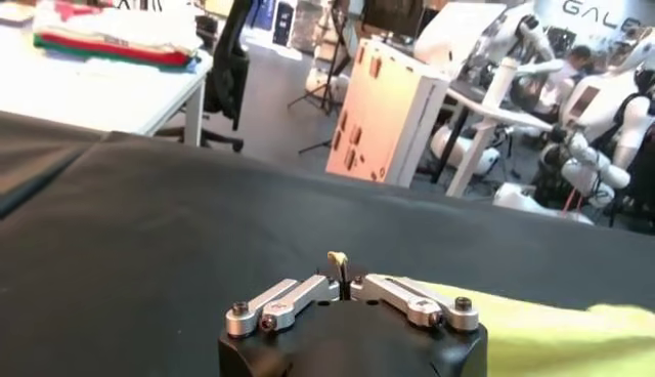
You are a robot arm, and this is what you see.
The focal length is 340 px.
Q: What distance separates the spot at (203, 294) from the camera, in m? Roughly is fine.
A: ~0.28 m.
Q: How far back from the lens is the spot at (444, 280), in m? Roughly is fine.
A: ~0.37 m.
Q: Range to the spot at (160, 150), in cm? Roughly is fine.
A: ~44 cm.
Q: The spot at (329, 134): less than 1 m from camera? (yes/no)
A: No.
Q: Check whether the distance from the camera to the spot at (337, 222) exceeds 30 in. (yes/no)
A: No.
